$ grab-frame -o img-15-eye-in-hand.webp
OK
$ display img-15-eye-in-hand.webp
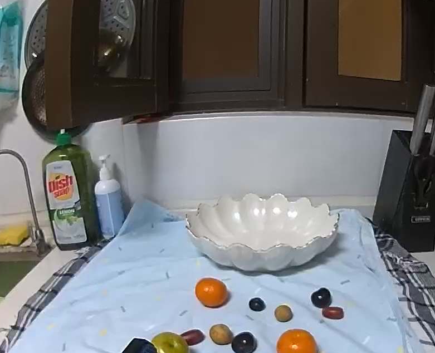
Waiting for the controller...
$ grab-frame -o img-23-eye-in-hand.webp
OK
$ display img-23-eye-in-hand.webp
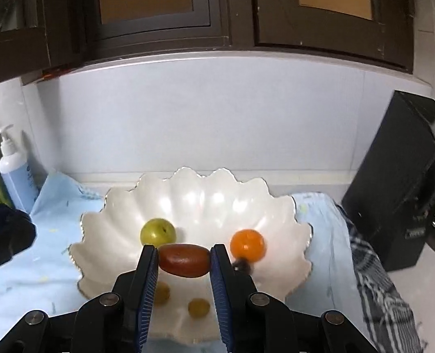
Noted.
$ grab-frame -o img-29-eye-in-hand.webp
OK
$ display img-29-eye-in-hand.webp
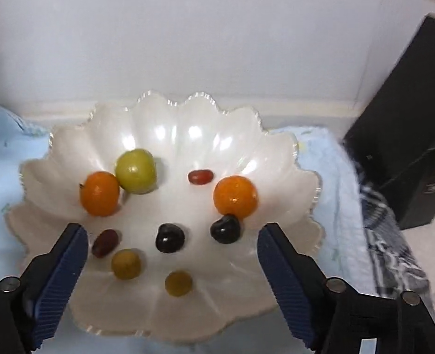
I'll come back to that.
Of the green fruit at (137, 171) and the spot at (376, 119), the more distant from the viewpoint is the spot at (376, 119).
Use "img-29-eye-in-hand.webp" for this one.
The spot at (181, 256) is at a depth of two hundred sixty-two millimetres.
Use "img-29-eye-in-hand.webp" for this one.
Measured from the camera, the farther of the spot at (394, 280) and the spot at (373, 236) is the spot at (373, 236).
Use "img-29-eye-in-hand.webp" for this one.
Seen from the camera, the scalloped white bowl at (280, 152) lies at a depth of three hundred millimetres.
